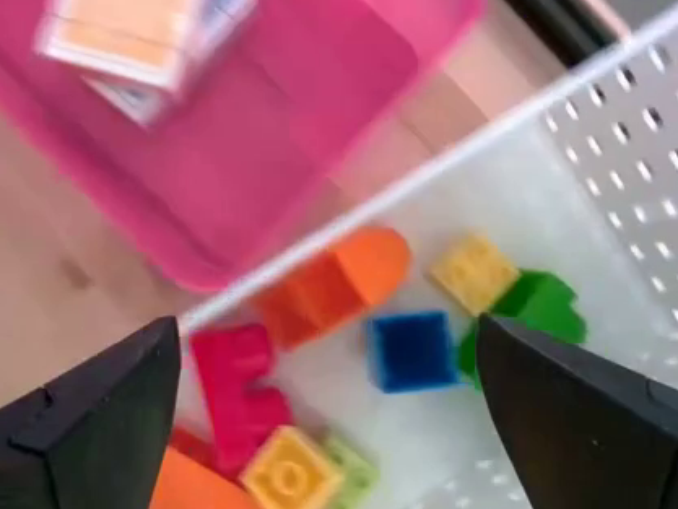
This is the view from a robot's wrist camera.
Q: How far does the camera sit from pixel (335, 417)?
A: Approx. 276 mm
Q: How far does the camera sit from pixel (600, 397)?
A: Approx. 74 mm
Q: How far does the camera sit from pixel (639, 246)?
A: Approx. 291 mm
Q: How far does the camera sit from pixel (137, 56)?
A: Approx. 240 mm
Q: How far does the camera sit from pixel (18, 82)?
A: Approx. 272 mm
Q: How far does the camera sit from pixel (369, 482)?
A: Approx. 267 mm
